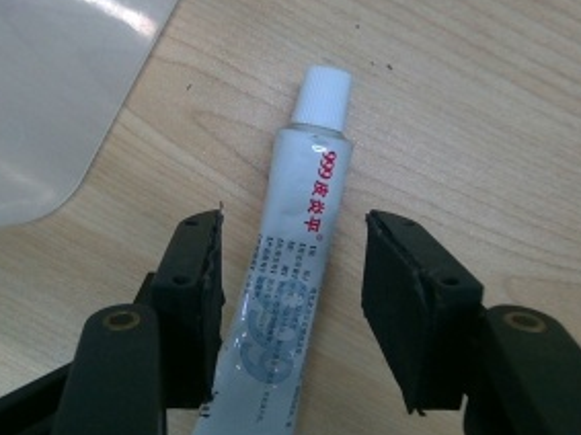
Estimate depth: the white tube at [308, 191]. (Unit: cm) 11.8 cm
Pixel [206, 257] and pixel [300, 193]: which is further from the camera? pixel [300, 193]
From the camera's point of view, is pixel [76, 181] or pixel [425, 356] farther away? pixel [76, 181]
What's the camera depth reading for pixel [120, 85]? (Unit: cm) 13.3 cm
